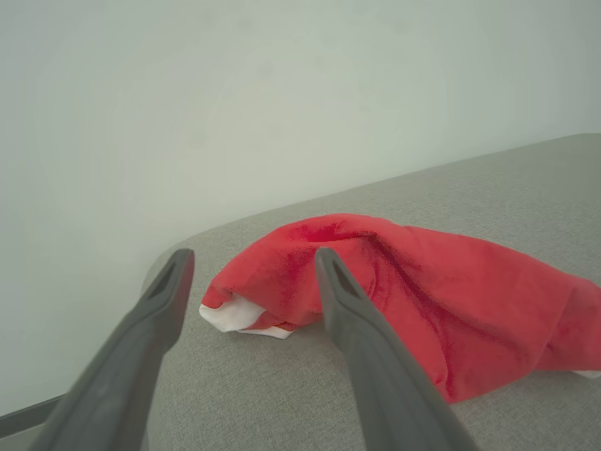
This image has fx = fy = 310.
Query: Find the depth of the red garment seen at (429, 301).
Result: 174 millimeters.
